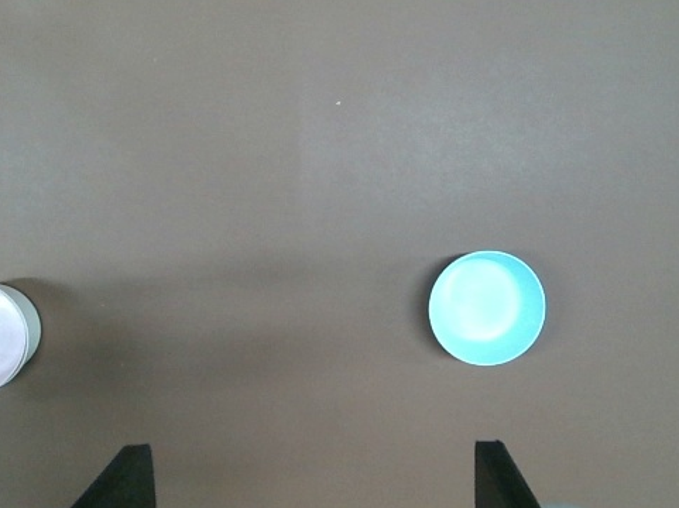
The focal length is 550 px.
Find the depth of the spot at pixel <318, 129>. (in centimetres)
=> Roughly 58.4 cm.
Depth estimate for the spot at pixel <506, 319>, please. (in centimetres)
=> Roughly 58.7 cm.
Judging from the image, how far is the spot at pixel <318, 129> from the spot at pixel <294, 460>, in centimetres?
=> Roughly 37.0 cm.
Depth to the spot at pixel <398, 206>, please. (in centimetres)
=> Roughly 58.9 cm.
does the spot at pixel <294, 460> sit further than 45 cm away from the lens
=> Yes.
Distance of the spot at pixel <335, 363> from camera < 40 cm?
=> No.
